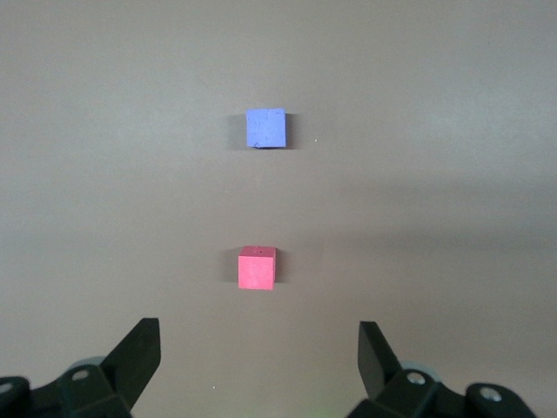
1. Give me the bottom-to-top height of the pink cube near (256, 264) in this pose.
5.7 cm.
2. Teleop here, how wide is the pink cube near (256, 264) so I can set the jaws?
6.1 cm.
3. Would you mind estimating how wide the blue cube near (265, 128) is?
6.1 cm.
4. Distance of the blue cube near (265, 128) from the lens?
53.6 cm.
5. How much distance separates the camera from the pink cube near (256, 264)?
57.8 cm.
